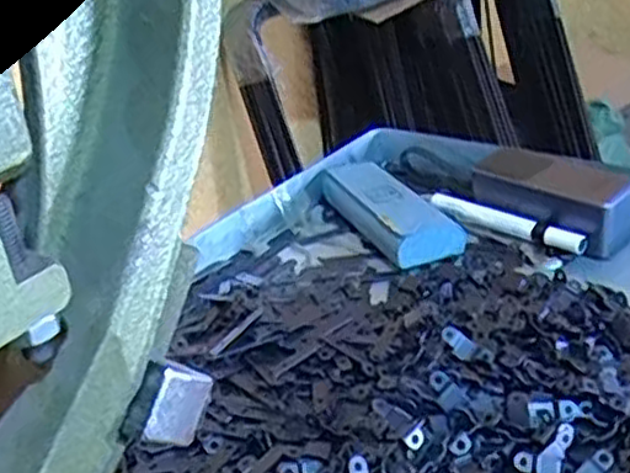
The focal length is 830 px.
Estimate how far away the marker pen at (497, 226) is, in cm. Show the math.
Edge pixels: (426, 199), (587, 245)
Physical span across the view ≈ 13.6 cm
Span in the image = sqrt((587 - 426)^2 + (245 - 199)^2) = 167 px
Depth = focal length * physical span / span in the image = 830 * 13.6 / 167 = 67.6 cm
